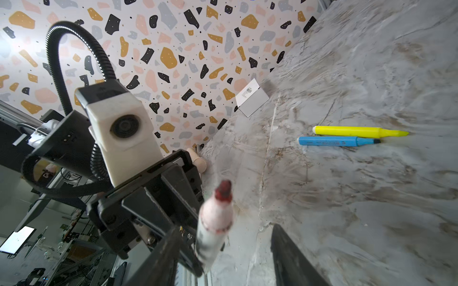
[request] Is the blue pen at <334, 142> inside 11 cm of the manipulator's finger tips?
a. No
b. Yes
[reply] a. No
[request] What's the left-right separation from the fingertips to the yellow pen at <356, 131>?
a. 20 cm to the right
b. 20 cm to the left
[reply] a. 20 cm to the right
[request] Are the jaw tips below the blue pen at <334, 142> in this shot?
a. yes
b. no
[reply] a. yes
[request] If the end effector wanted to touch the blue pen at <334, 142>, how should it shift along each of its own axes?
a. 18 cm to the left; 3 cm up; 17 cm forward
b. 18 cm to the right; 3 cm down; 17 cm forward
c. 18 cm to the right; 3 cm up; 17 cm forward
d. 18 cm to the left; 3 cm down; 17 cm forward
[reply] b. 18 cm to the right; 3 cm down; 17 cm forward
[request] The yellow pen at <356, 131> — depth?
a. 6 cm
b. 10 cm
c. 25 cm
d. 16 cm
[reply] c. 25 cm
